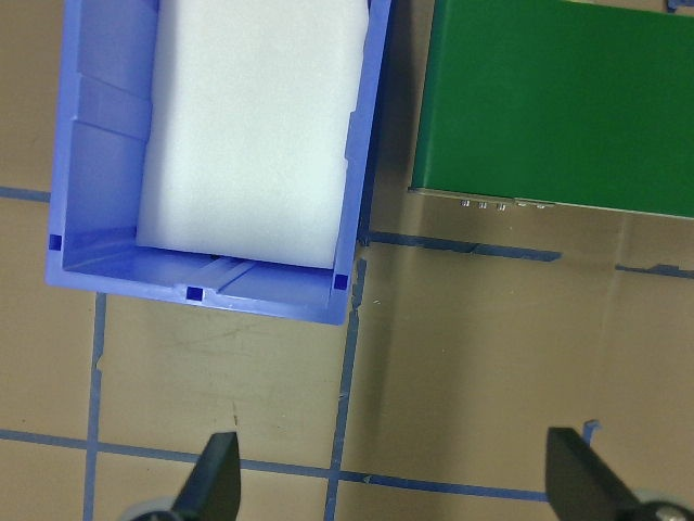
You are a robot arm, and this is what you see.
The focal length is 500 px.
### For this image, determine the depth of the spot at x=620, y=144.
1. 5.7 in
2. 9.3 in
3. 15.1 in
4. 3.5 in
3. 15.1 in

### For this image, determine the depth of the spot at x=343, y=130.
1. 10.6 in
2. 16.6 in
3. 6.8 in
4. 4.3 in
2. 16.6 in

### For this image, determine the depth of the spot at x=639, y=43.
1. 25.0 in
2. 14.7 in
2. 14.7 in

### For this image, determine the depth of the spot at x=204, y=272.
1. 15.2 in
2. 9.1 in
1. 15.2 in

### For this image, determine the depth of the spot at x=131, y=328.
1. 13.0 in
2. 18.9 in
2. 18.9 in

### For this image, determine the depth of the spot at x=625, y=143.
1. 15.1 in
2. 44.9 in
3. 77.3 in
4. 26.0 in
1. 15.1 in

